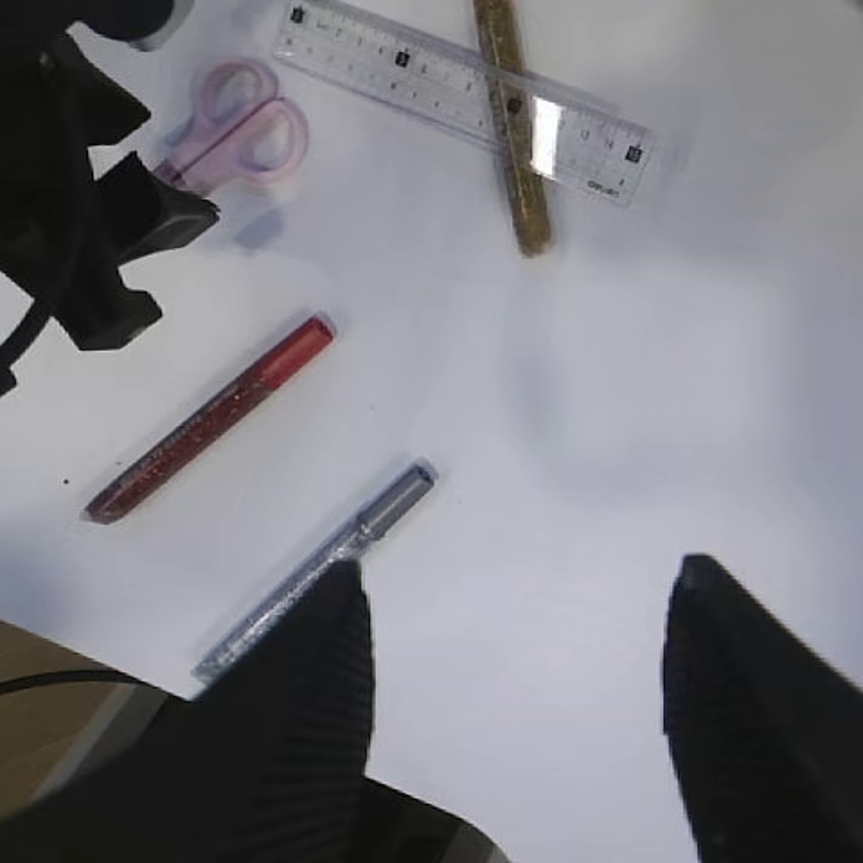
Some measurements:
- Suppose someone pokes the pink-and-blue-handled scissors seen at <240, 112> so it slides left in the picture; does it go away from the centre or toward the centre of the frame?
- Away from the centre
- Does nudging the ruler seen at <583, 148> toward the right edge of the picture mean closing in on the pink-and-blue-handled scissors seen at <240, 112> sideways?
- No
